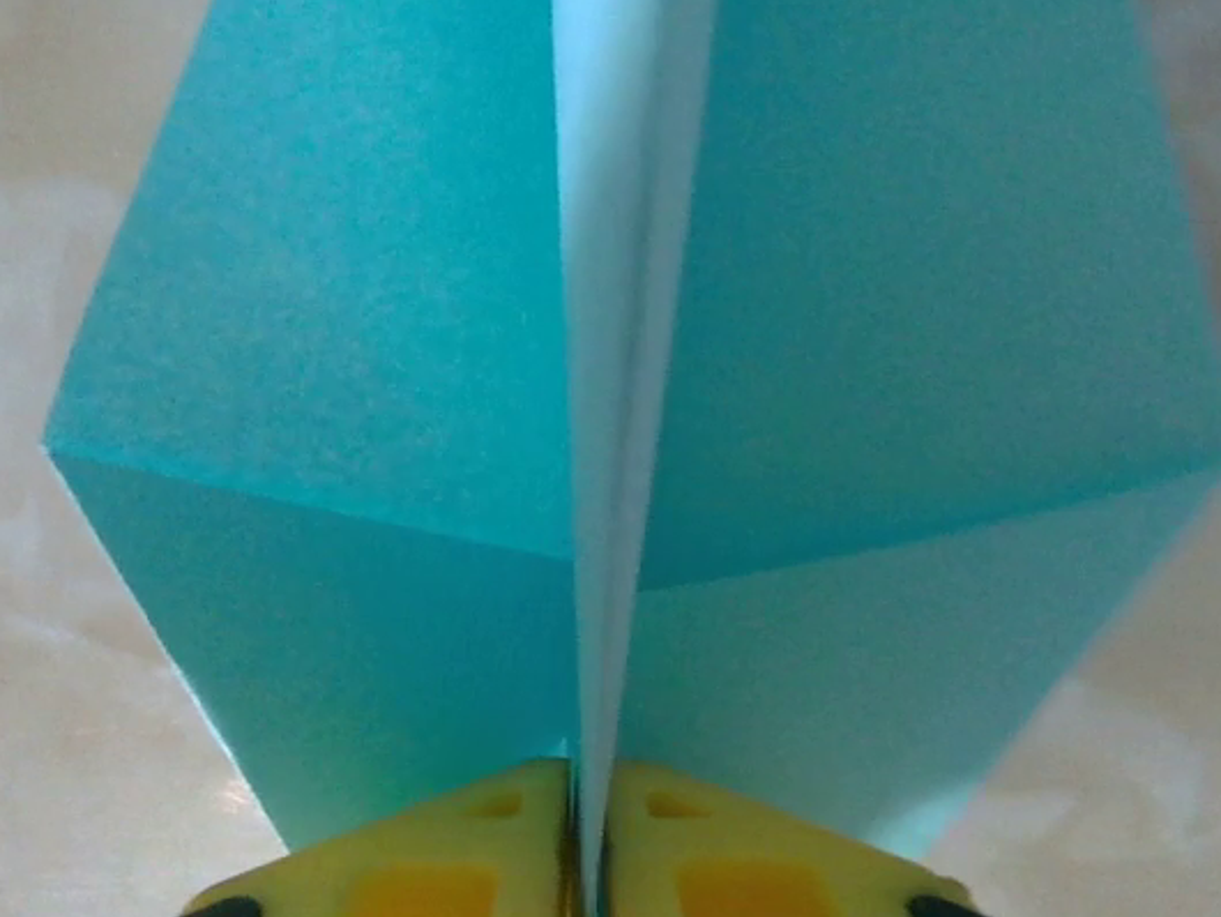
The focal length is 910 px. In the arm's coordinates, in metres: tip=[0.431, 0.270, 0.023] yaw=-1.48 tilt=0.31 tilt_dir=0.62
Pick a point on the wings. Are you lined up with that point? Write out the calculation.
Wings: pixel (351, 337)
Where the gripper would land: (601, 752)
Gap right in the picture ~ -0.019 m
Gap up in the picture ~ 0.048 m
Picture right, in the arm's axes = (cos(yaw), sin(yaw)) = (cos(-1.48), sin(-1.48)) = (0.091, -0.996)
Picture up, in the arm's axes = (-sin(yaw), cos(yaw)) = (0.996, 0.091)
Move = gap right * picture right + gap up * picture up = -0.019 * (0.091, -0.996) + 0.048 * (0.996, 0.091) = (0.046, 0.023) m
Target = tip + move = (0.431, 0.270) + (0.046, 0.023) = (0.477, 0.293) m
Distance to move = sqrt(0.046**2 + 0.023**2) = 0.051 m
Lined up (within 0.02 m)? 0.051 >= 0.02, so no
